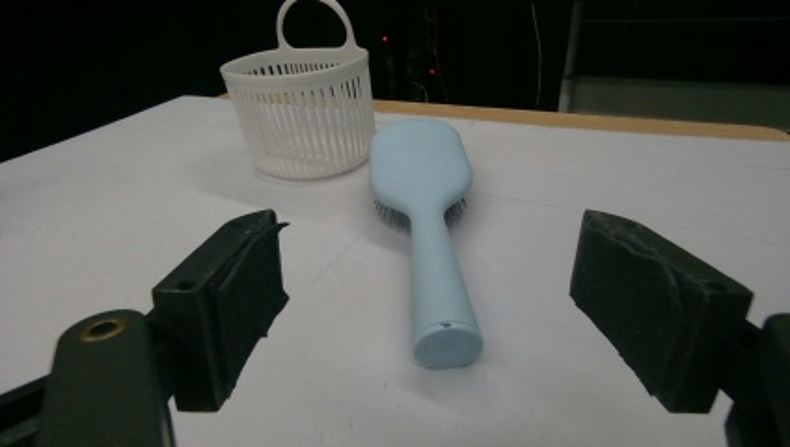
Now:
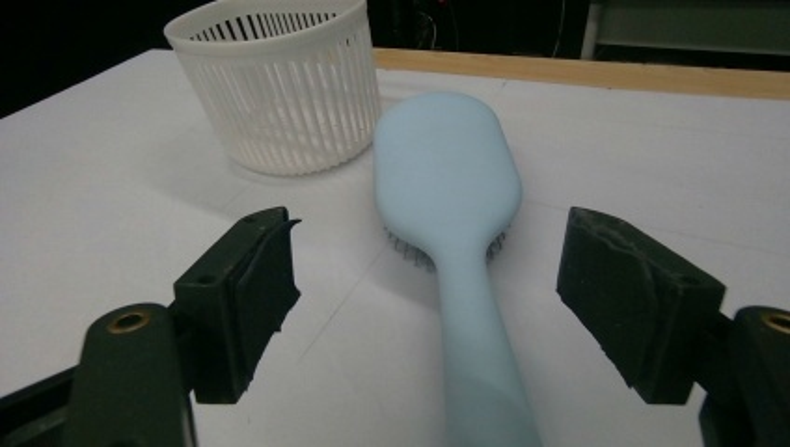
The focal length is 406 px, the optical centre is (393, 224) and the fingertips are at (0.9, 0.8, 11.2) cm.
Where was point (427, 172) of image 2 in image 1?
[406, 163]
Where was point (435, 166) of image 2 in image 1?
[412, 160]
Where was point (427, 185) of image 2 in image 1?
[406, 171]
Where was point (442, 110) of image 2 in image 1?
[420, 128]
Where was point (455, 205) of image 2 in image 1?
[424, 182]
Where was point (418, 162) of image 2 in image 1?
[400, 158]
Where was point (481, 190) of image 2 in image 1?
[443, 173]
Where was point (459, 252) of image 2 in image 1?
[425, 208]
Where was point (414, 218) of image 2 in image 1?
[396, 191]
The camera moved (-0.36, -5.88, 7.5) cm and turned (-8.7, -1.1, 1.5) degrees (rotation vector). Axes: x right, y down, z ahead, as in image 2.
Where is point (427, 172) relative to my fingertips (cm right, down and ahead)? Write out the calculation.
Same point in image 1: (406, 163)
Lens distortion: small
Without the rotation = (406, 163) rotated by (8.7, 1.1, -1.5) degrees = (412, 97)
Shift in y = 97 - 172 = -75 px
Pixels from centre = 97 - 224 = -127 px
Depth = (focal length · move down - pixels from centre · move ahead) / shift = (406 · (-5.88) - (-127) · 7.5) / (-75) = (-2387.28 - (-952.5)) / (-75) = -1434.78 / (-75) = 19.1 cm
Right of the camera = (x - centre x) · depth / focal length = (427 - 393) · 19.1 / 406 = 1.6 cm
Down from the camera = (y - centre y) · depth / focal length = (172 - 224) · 19.1 / 406 = -2.4 cm
From the fingertips = (right, down, depth) - fingertips = (1.6, -2.4, 19.1) - (0.9, 0.8, 11.2) = (0.7, -3.2, 7.9) cm
Between the fingers? no
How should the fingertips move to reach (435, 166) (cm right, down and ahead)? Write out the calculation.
Same point in image 1: (412, 160)
Lens distortion: small
Without the rotation = (412, 160) rotated by (8.7, 1.1, -1.5) degrees = (418, 94)
Shift in y = 94 - 166 = -72 px
Pixels from centre = 94 - 224 = -130 px
Depth = (focal length · move down - pixels from centre · move ahead) / shift = (406 · (-5.88) - (-130) · 7.5) / (-72) = (-2387.28 - (-975)) / (-72) = -1412.28 / (-72) = 19.6 cm
Right of the camera = (x - centre x) · depth / focal length = (435 - 393) · 19.6 / 406 = 2.0 cm
Down from the camera = (y - centre y) · depth / focal length = (166 - 224) · 19.6 / 406 = -2.8 cm
From the fingertips = (right, down, depth) - fingertips = (2.0, -2.8, 19.6) - (0.9, 0.8, 11.2) = (1.1, -3.6, 8.4) cm
Between the fingers? no
